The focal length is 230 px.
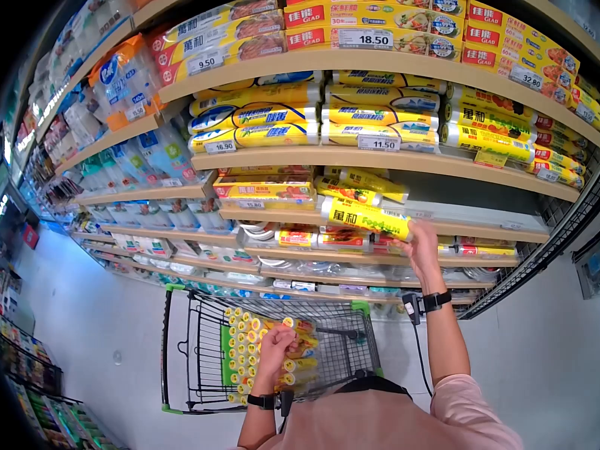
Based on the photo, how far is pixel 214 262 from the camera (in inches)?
45.85

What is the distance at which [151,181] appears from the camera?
2.360 ft

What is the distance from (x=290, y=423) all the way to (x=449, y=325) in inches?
14.60

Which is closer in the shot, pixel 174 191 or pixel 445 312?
pixel 445 312

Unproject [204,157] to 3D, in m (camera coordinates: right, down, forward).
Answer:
(-0.259, -0.183, 0.572)

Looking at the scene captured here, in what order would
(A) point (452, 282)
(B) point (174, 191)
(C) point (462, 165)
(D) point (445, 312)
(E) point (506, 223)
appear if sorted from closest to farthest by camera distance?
(D) point (445, 312) < (C) point (462, 165) < (E) point (506, 223) < (B) point (174, 191) < (A) point (452, 282)

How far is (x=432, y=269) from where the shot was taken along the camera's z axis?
408 millimetres

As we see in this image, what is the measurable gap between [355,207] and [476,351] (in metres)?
1.820

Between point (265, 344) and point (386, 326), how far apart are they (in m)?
1.241

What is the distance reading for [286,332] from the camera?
506 mm

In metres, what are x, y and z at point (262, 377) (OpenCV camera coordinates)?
(-0.091, 0.324, 0.417)

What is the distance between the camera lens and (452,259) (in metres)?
0.752

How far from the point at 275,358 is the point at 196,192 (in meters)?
0.569

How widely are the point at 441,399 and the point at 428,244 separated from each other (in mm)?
308

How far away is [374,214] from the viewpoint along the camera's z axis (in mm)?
470

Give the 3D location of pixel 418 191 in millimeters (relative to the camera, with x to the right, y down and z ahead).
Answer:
(346, -102, 615)

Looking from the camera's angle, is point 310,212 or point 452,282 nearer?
point 310,212

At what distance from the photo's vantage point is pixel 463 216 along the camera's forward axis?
1.828ft

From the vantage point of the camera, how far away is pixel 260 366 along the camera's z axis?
438 mm

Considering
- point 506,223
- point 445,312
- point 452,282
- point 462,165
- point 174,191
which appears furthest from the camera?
point 452,282

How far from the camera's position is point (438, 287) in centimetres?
39.9

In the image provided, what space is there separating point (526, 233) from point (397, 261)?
1.689 feet

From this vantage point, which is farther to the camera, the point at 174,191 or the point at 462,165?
the point at 174,191
